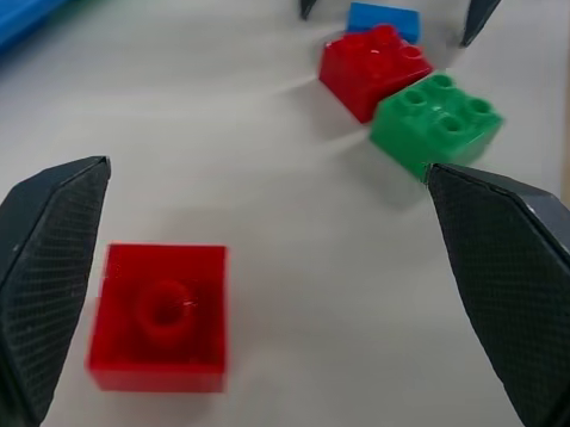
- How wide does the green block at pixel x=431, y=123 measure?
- about 3.7 cm
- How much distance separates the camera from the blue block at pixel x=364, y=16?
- about 21.7 cm
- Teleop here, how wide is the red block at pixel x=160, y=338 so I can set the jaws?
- about 3.0 cm
